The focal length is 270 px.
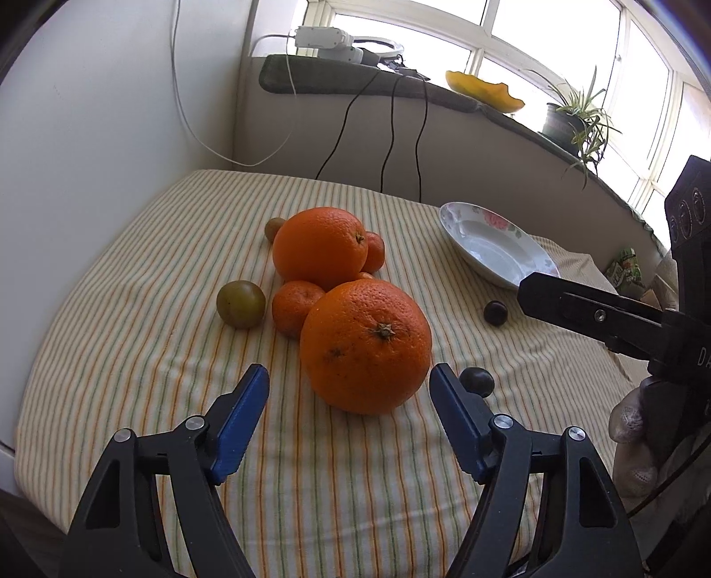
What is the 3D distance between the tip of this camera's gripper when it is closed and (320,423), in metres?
0.040

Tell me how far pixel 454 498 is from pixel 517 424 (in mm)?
89

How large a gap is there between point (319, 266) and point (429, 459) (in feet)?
0.455

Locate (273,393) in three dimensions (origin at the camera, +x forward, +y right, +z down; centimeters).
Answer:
(14.5, -4.4, 5.6)

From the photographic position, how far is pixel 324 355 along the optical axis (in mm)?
123

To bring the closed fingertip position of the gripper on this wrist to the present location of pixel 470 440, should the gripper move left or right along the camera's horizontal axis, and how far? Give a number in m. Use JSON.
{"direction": "right", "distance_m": 0.037}

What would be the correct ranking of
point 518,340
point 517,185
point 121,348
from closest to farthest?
point 121,348 → point 518,340 → point 517,185

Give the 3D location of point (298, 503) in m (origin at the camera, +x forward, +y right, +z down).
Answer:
(0.103, -0.025, 0.102)

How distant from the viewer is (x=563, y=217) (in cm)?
53.9

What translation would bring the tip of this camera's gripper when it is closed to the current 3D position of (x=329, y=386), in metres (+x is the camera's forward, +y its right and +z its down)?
(-0.006, -0.010, 0.008)

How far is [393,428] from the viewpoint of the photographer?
0.142m

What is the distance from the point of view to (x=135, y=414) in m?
0.110

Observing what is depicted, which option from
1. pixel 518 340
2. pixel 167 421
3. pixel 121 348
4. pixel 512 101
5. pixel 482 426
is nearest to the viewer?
pixel 482 426

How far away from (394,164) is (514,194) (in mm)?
296

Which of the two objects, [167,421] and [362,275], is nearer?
[167,421]

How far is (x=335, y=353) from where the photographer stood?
0.398 feet

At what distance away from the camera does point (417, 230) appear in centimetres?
31.7

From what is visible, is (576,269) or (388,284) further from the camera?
(576,269)

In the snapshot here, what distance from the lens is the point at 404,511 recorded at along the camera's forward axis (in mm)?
107

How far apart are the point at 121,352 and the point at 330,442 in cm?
15.0

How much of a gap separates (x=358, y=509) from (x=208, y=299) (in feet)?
0.555

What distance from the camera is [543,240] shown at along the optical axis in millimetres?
407

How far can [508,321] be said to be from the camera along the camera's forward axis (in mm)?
235

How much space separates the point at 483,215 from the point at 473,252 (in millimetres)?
84

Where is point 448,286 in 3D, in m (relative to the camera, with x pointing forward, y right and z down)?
(0.253, 0.096, -0.009)

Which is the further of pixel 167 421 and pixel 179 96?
pixel 179 96

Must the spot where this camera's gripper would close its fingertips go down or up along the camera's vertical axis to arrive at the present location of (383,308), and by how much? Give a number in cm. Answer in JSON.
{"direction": "up", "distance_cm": 2.9}
